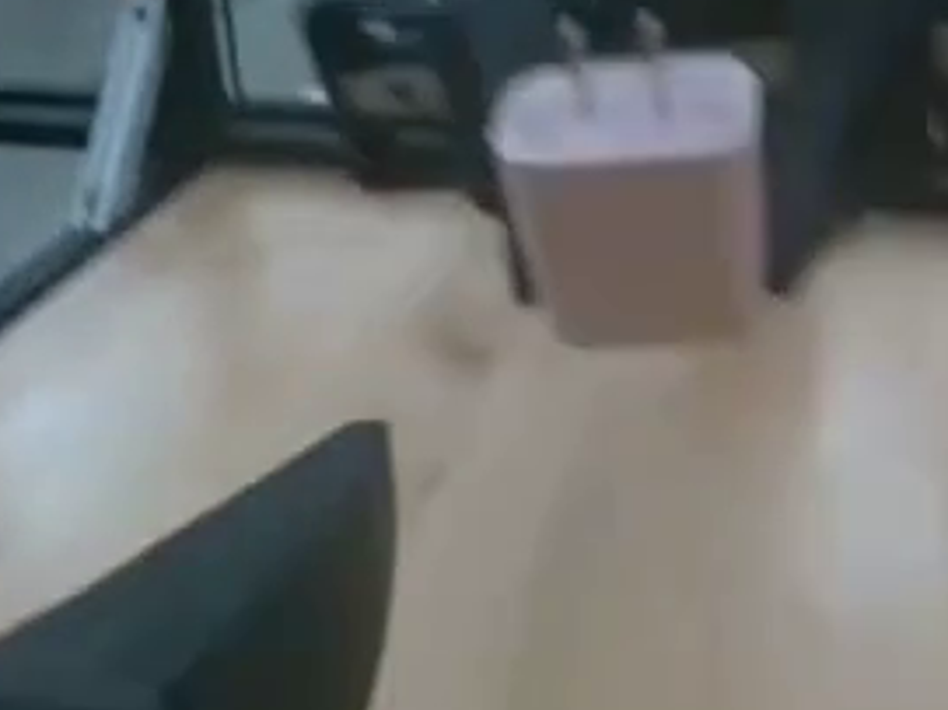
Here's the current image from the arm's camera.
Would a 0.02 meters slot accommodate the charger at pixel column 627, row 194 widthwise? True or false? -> false
